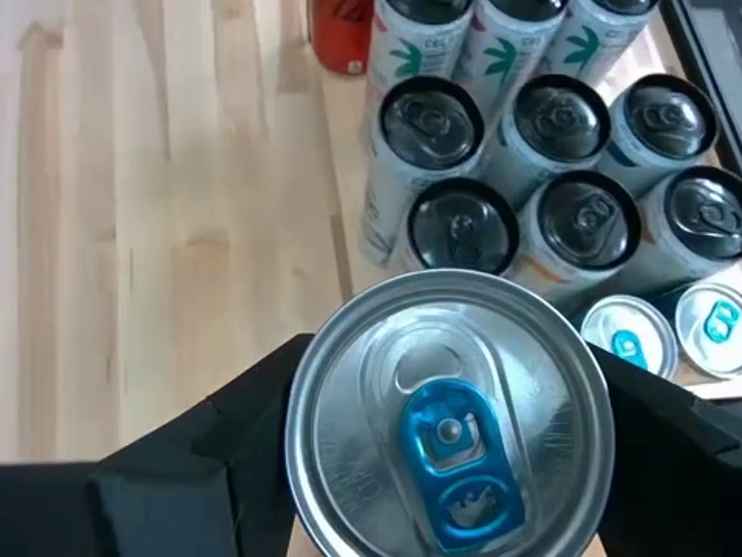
A card covers exactly one half of the image, right or left. Which half must it be if the blue-and-silver beverage can located at (663,138) is hidden?
A. left B. right
-> B.
Would pushing the blue-and-silver beverage can located at (663,138) toward the slim energy drink can located at (425,129) send it rightward in this image?
A. no B. yes
-> A.
Which side of the photo, bottom or top, should a crop start from so that the red can located at (330,30) disappears before the slim energy drink can located at (425,129)?
A. top B. bottom
-> A.
